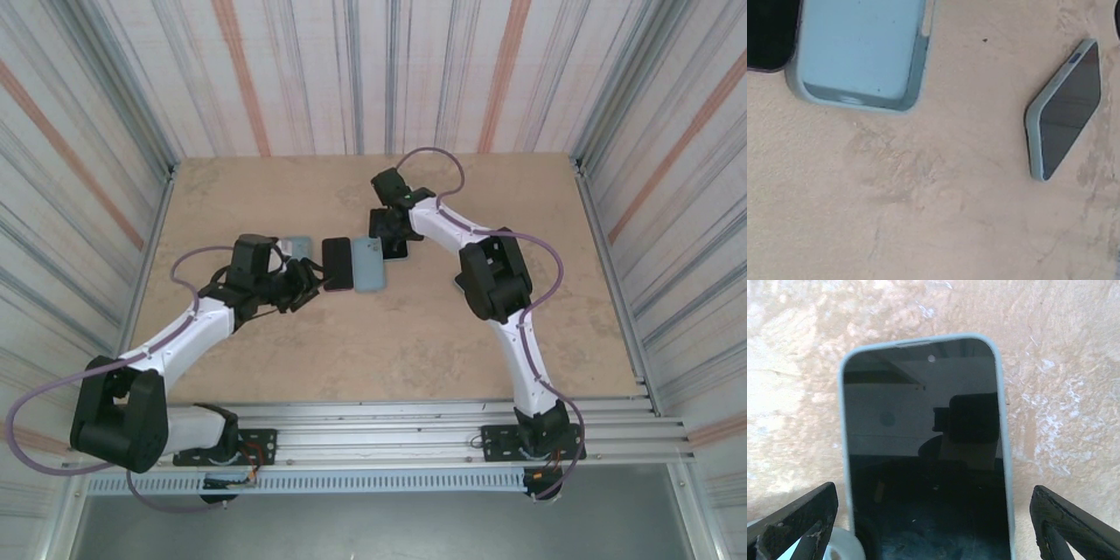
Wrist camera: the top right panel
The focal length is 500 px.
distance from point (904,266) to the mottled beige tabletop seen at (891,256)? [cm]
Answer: 1.6 centimetres.
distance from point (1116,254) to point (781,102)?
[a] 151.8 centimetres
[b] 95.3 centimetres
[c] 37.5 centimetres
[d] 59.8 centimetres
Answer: d
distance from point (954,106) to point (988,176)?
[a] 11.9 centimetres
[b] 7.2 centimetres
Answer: b
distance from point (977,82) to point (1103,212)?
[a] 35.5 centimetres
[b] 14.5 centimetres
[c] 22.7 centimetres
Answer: a
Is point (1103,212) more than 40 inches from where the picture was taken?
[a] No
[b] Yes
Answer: a
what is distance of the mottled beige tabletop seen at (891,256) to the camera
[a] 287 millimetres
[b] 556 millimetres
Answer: a
